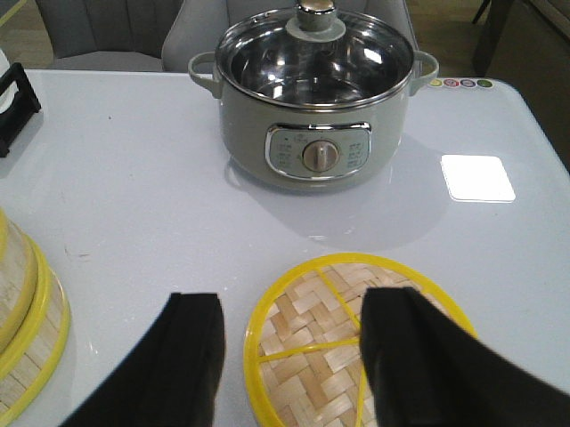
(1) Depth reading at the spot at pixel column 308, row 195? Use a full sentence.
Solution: From the look of it, the spot at pixel column 308, row 195 is 22.4 in from the camera.
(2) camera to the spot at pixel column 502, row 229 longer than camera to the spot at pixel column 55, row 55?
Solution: nope
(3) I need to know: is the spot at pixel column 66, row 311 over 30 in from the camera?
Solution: nope
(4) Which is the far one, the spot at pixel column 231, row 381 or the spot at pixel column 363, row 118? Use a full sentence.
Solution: Ranking the spot at pixel column 231, row 381 and the spot at pixel column 363, row 118 by depth, the farther comes out as the spot at pixel column 363, row 118.
